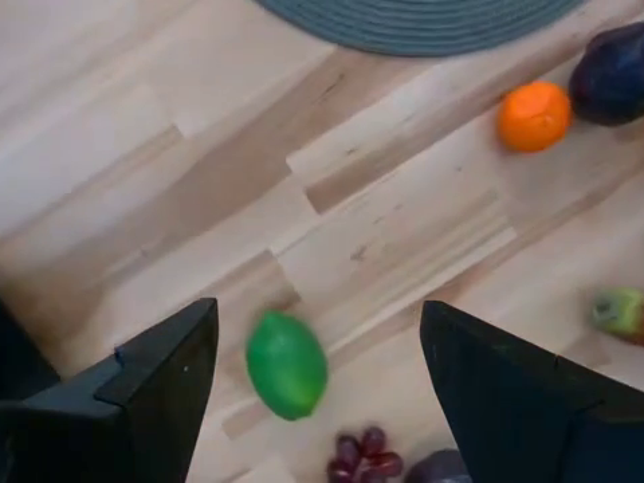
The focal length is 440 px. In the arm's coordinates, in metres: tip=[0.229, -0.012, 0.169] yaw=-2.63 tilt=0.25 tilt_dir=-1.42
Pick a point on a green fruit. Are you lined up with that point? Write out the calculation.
Green fruit: at (287, 362)
Where the gripper would land: (280, 241)
Error right in the picture ≈ 0.001 m
Error up in the picture ≈ -0.069 m
Picture right, in the arm's axes = (cos(yaw), sin(yaw)) = (cos(-2.63), sin(-2.63)) = (-0.872, -0.490)
Picture up, in the arm's axes = (-sin(yaw), cos(yaw)) = (0.490, -0.872)
Move = error right × picture right + error up × picture up = 0.001 × (-0.872, -0.490) + (-0.069) × (0.490, -0.872) = (-0.035, 0.060) m
New position = tip + move = (0.229, -0.012) + (-0.035, 0.060) = (0.194, 0.048) m
Distance to move = √((-0.035)² + 0.060²) = 0.069 m
Lined up (within 0.02 m)? 0.069 ≥ 0.02, so no
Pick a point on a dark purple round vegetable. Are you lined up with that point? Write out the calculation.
Dark purple round vegetable: at (641, 65)
Where the gripper would land: (280, 241)
Error right in the picture ≈ 0.201 m
Error up in the picture ≈ 0.104 m
Picture right, in the arm's axes = (cos(yaw), sin(yaw)) = (cos(-2.63), sin(-2.63)) = (-0.872, -0.490)
Picture up, in the arm's axes = (-sin(yaw), cos(yaw)) = (0.490, -0.872)
Move = error right × picture right + error up × picture up = 0.201 × (-0.872, -0.490) + 0.104 × (0.490, -0.872) = (-0.124, -0.189) m
New position = tip + move = (0.229, -0.012) + (-0.124, -0.189) = (0.105, -0.201) m
Distance to move = √((-0.124)² + (-0.189)²) = 0.226 m
Lined up (within 0.02 m)? 0.226 ≥ 0.02, so no
